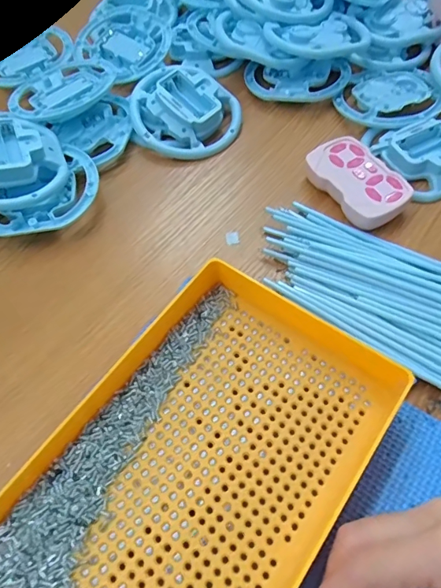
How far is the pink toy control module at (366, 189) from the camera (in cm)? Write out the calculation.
Endpoints: (320, 144), (394, 218)
Real size ≈ 8.8 cm
Apparent size = √((394 - 320)² + (218 - 144)²) = 105 px
Focal length ≈ 450 px
Depth = focal length · real size / apparent size = 450 · 8.8 / 105 = 37.7 cm
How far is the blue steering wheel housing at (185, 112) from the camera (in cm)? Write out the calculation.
Endpoints: (129, 112), (242, 112)
Real size ≈ 10.6 cm
Apparent size = 242 - 129 = 113 px
Depth = focal length · real size / apparent size = 450 · 10.6 / 113 = 42.2 cm
